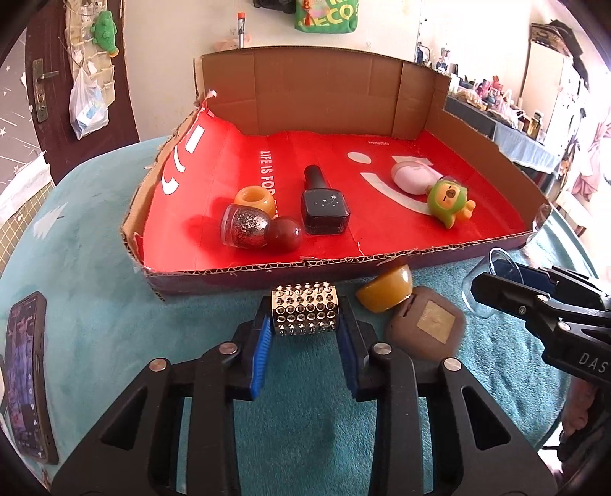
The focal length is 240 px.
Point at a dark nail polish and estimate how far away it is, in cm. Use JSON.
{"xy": [325, 208], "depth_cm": 17.4}
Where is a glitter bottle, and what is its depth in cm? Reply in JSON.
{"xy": [244, 227], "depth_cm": 15.4}
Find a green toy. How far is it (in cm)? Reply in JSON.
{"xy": [449, 198], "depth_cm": 18.4}
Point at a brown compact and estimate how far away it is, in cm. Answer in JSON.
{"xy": [426, 324], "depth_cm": 11.8}
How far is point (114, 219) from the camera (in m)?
0.192
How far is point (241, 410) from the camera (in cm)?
9.7
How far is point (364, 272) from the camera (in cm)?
13.3
